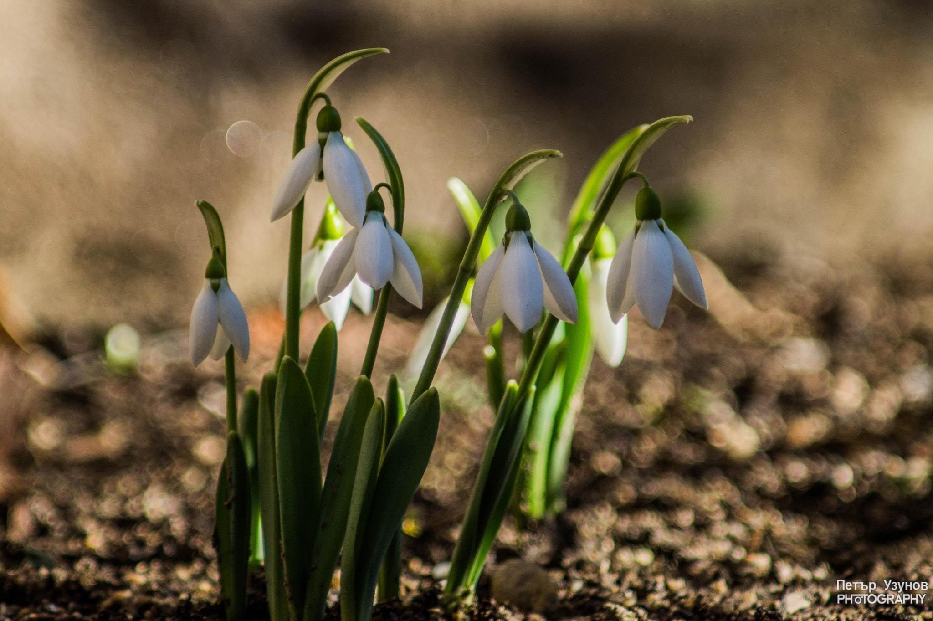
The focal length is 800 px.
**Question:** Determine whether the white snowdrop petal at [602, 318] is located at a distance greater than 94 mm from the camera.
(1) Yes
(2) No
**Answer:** (1) Yes

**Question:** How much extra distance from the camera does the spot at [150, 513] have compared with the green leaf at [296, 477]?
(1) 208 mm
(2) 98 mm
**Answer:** (2) 98 mm

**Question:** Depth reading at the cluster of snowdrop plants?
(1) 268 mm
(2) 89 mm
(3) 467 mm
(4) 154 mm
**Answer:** (4) 154 mm

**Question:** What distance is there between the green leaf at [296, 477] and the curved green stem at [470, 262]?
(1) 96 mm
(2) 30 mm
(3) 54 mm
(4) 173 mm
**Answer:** (3) 54 mm

